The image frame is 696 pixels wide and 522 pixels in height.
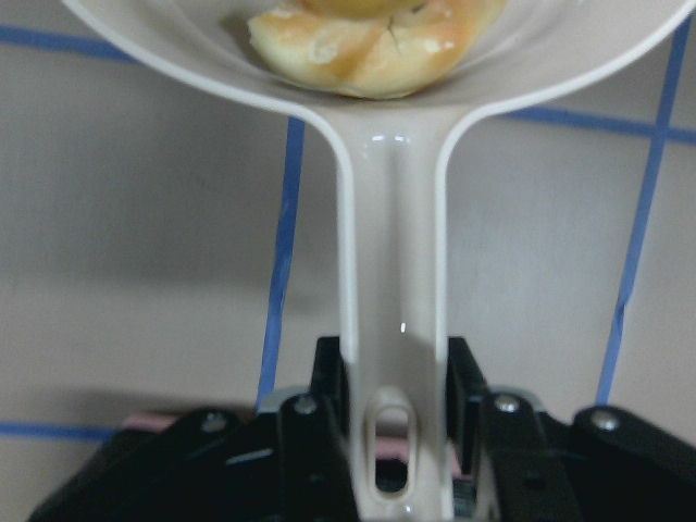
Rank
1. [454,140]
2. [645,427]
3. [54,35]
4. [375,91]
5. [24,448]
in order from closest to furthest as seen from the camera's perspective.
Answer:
1. [645,427]
2. [454,140]
3. [375,91]
4. [54,35]
5. [24,448]

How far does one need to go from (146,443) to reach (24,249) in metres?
0.26

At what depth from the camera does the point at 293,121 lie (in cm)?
31.3

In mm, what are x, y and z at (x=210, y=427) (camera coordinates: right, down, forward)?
(-28, 33, 100)

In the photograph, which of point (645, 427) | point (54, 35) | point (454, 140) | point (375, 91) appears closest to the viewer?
point (645, 427)

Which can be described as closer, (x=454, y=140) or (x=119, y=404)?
(x=454, y=140)

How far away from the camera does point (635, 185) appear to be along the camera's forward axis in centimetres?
34.1

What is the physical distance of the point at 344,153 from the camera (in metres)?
0.14

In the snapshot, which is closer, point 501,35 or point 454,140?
point 454,140

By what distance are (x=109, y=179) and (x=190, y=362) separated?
4.81 inches

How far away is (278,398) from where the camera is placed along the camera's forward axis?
0.371ft

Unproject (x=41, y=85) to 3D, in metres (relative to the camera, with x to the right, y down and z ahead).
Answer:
(-0.182, -0.102, 0.293)

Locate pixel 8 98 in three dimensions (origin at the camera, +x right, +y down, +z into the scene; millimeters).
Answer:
(-201, -94, 292)

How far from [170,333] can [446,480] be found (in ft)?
0.73

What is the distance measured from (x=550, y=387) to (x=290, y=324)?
183mm

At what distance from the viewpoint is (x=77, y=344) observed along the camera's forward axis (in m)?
0.31

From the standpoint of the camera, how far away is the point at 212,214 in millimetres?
311

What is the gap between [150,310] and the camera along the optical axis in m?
0.31

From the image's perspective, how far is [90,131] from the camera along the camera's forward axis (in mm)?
299

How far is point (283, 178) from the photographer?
314mm

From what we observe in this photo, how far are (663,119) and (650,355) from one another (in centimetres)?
16.2

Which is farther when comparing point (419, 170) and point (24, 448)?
point (24, 448)

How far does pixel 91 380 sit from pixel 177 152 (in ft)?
0.49
